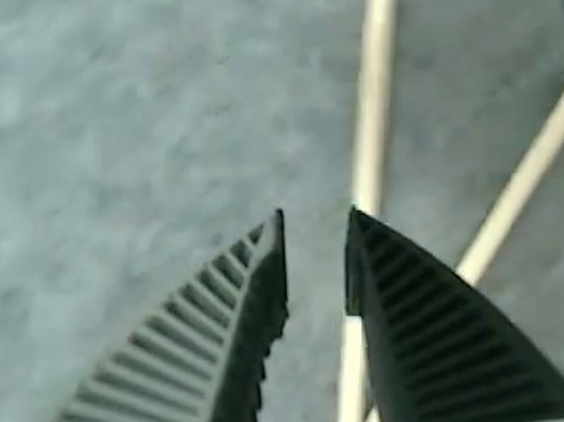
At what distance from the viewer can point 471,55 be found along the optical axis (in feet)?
0.55

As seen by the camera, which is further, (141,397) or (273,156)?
(273,156)

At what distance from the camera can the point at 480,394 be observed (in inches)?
3.41

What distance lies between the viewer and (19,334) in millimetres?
191

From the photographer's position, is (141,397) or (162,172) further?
(162,172)

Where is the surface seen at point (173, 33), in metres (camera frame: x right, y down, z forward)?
(-0.026, -0.043, 0.171)

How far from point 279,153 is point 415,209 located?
37mm

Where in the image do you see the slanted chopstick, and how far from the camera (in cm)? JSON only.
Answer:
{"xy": [533, 172], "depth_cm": 17.2}

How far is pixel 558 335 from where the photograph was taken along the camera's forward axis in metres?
0.18

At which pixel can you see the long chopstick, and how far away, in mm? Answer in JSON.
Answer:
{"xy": [382, 8], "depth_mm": 166}

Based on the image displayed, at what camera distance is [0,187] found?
0.18m

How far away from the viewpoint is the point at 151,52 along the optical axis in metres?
0.17

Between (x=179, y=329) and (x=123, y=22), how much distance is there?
0.320ft

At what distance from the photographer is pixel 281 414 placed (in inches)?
7.55

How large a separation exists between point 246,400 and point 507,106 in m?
0.10

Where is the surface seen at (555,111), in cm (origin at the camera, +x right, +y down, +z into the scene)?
(6.9, -2.5, 17.0)

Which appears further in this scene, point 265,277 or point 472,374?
point 265,277

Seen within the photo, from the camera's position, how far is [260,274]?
4.39 inches

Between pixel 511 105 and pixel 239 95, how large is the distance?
0.07 metres
